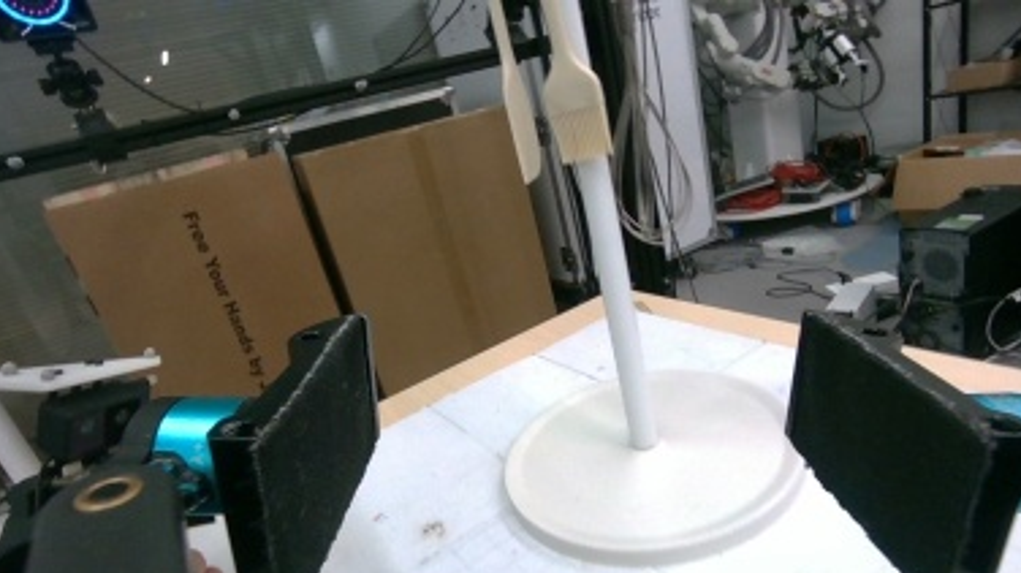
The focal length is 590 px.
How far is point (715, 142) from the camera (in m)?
3.047
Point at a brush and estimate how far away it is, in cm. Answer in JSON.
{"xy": [574, 101], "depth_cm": 32.3}
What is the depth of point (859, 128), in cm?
313.2
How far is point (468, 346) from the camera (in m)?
2.186
